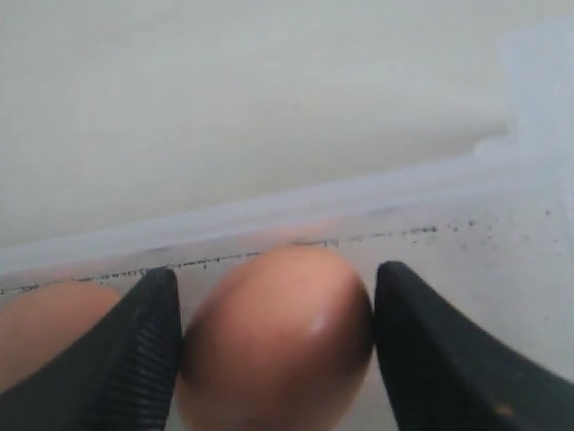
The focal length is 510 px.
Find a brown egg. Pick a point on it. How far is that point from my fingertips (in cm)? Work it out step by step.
Where the fingertips would meet: at (275, 304), depth: about 12.0 cm
Brown egg: at (278, 340), depth: about 10.5 cm
Ahead = object depth - fingertip depth = 10.5 - 12.0 = -1.5 cm
Right of the fingertips: about 0.0 cm
Down from the fingertips: about 0.3 cm
Distance = sqrt(ahead^2 + right^2 + down^2) = sqrt((-1.5)^2 + 0.0^2 + 0.3^2) = 1.5 cm
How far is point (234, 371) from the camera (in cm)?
10.5
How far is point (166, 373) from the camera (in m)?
0.10
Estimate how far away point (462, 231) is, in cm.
14.2
